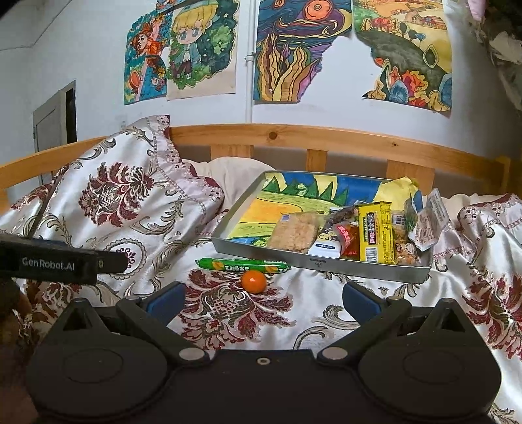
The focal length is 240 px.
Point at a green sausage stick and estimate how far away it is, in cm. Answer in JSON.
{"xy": [243, 265], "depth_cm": 35.8}
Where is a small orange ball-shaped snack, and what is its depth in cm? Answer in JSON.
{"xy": [253, 281], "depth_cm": 31.4}
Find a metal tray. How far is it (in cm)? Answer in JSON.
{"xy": [316, 261], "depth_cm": 33.7}
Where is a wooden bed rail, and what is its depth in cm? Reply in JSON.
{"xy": [293, 133], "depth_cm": 53.5}
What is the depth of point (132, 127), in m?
0.519
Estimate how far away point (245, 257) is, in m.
0.396
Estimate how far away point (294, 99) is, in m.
0.564
